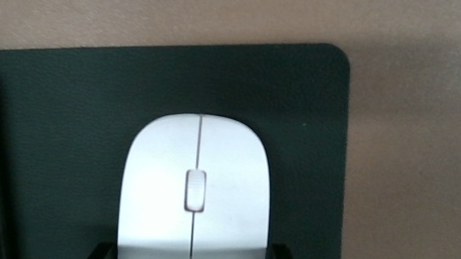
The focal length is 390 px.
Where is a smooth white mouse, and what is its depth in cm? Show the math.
Position in the image: (196, 184)
Opposite edges: (118, 235), (266, 242)
Size in pixels = √((266 − 118)² + (242 − 235)²) = 148 px
True size ≈ 5.9 cm
Depth = focal length × true size / size in pixels = 390 × 5.9 / 148 = 15.5 cm
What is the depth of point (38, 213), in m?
0.166
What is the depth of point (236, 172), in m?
0.149
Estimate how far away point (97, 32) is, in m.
0.153
